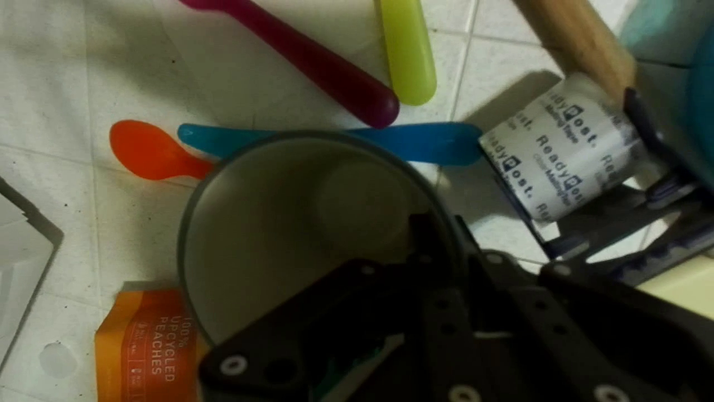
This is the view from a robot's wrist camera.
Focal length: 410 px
1. To slide the blue utensil @ x=432, y=143 horizontally in the image until it touches the orange spoon @ x=149, y=154, which way does the blue utensil @ x=432, y=143 move, left or right?
left
2. If a banner gradually covered the image from the top down, which of the orange pouch @ x=147, y=350 or the blue utensil @ x=432, y=143 would be hidden first?
the blue utensil
3. If I put my fingers on the left side of the blue utensil @ x=432, y=143, from the camera's view, are they between the blue utensil @ x=432, y=143 and the orange spoon @ x=149, y=154?
yes
4. Which should a helper touch first if told to work through the objects from left to right in this photo, the pink spoon @ x=365, y=96 or the orange pouch @ x=147, y=350?
the orange pouch
5. In a per-half count of items, which half's total, right or left, does the orange pouch @ x=147, y=350 add to?
left
